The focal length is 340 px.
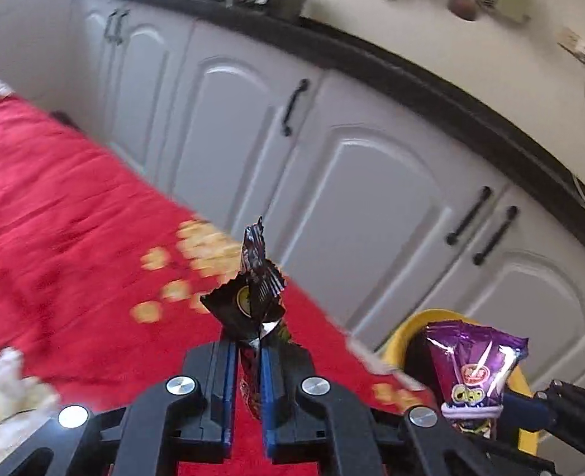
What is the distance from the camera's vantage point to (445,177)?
21.74 inches

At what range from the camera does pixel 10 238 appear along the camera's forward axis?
0.19 metres

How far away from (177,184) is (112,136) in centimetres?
39.7

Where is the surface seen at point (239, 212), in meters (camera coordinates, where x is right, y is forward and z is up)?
(-0.132, 0.851, 0.063)

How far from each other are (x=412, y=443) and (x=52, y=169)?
34.7 centimetres

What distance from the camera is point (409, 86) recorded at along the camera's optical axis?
0.51m

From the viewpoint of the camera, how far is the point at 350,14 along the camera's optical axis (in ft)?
3.37

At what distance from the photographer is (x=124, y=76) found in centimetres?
94.1

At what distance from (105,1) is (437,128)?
116.2cm

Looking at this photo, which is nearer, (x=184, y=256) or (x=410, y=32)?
(x=184, y=256)

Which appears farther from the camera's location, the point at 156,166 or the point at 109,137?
the point at 109,137

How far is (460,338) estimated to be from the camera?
142mm

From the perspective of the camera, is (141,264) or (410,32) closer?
(141,264)

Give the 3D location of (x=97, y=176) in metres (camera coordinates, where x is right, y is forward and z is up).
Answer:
(-0.183, 0.284, 0.059)

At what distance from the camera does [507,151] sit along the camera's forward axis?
458 millimetres

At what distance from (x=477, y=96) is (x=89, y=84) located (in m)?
1.39

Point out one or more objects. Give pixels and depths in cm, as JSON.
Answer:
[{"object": "green snack packet", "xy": [253, 295], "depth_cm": 10.4}]

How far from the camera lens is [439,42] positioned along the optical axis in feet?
2.98
